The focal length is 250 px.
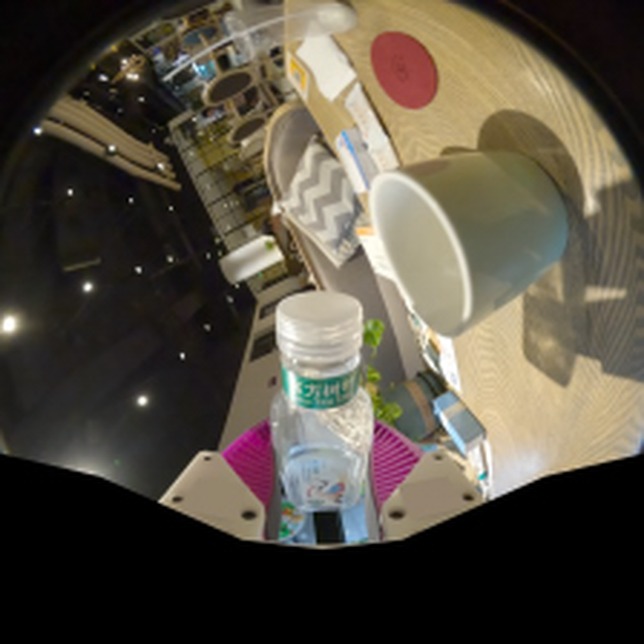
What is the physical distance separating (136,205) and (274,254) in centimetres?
303.1

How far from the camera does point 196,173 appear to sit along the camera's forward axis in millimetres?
4918

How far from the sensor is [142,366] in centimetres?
233.7

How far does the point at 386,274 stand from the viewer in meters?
0.323

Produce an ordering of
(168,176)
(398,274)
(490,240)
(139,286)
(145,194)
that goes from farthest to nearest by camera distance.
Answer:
(168,176) > (145,194) > (139,286) > (398,274) > (490,240)

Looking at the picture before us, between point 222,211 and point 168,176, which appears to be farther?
point 222,211

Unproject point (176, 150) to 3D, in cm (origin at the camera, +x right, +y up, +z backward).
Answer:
(-362.4, 423.7, -429.9)

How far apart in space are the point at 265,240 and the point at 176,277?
1.939m

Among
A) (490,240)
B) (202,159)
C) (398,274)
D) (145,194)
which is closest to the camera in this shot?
(490,240)

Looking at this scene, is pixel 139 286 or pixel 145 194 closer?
pixel 139 286

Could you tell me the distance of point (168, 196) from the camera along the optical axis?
14.493 ft

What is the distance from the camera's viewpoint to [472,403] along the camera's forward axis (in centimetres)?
32.0

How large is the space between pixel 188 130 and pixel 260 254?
423.5 cm

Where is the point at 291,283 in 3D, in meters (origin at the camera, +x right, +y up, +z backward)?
(-0.769, 0.956, -6.249)

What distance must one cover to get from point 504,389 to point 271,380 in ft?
9.631

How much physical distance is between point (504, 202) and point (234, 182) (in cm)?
646.8

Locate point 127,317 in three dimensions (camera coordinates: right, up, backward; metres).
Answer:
(-2.413, 0.044, -2.415)

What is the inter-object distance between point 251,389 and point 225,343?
2.066m

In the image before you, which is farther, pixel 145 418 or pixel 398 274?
pixel 145 418

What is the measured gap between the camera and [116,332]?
6.996 feet

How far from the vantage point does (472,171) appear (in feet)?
0.244

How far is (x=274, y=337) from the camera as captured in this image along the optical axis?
435.9 cm

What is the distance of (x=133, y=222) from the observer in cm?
298.2
